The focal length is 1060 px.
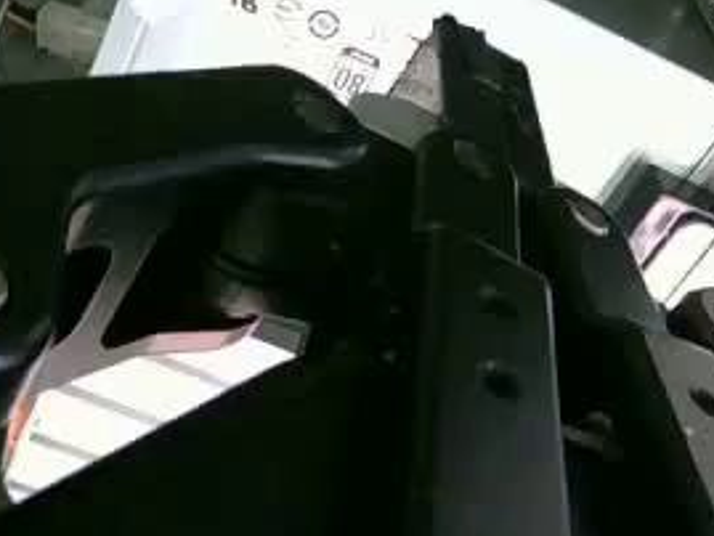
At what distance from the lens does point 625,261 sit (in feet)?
0.400

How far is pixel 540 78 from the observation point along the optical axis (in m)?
0.221

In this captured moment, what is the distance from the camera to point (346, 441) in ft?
0.284

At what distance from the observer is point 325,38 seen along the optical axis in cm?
21.9

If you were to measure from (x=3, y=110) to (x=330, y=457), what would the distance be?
0.139ft

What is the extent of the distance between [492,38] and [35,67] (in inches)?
5.07

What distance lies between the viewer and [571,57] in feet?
0.714

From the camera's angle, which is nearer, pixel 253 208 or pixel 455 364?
pixel 455 364

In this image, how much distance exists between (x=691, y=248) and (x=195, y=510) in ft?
0.589

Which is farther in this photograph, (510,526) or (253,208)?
(253,208)

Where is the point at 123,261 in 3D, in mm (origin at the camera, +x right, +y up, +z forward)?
(-23, 1, 103)

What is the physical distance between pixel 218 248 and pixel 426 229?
0.024m

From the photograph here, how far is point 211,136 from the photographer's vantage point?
105 mm

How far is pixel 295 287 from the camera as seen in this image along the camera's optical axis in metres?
0.117

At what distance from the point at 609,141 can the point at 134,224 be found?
0.152m

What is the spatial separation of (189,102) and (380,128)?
0.028 meters

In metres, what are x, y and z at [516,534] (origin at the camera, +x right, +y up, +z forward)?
(0.011, -0.017, 0.071)

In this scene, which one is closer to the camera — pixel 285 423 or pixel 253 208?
pixel 285 423

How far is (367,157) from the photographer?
4.61 inches

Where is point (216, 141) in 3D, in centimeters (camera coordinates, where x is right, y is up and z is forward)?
(-1.4, 1.3, 10.4)

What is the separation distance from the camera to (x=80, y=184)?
0.297 feet
